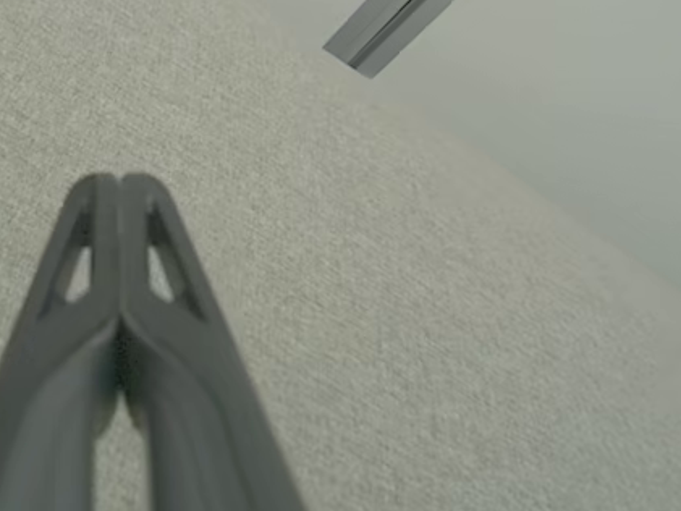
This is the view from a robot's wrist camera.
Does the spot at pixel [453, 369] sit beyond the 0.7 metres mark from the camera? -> no
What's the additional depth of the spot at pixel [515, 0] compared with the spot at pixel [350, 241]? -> 0.436 metres
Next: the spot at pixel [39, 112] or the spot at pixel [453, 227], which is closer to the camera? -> the spot at pixel [39, 112]
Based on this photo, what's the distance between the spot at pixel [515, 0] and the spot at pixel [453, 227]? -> 0.439 metres
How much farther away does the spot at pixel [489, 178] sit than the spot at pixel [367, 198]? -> 0.103 metres
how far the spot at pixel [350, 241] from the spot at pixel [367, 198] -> 0.037 metres
